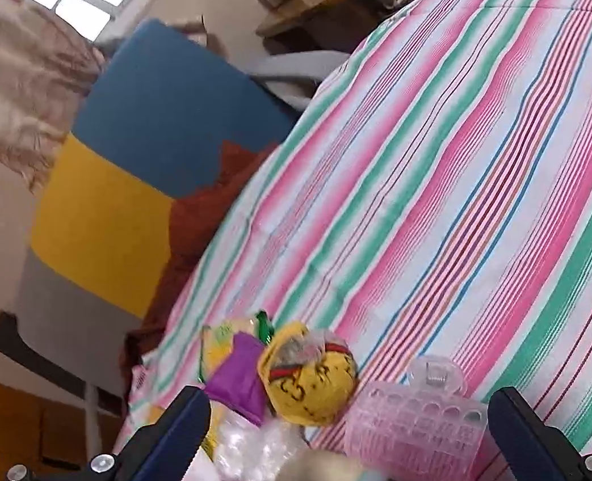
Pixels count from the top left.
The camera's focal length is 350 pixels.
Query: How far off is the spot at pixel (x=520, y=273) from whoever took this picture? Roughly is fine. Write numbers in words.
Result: Sixteen centimetres
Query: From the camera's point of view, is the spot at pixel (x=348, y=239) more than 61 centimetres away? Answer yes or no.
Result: No
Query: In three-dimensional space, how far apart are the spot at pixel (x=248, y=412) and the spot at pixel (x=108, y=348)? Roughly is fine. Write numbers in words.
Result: One hundred one centimetres
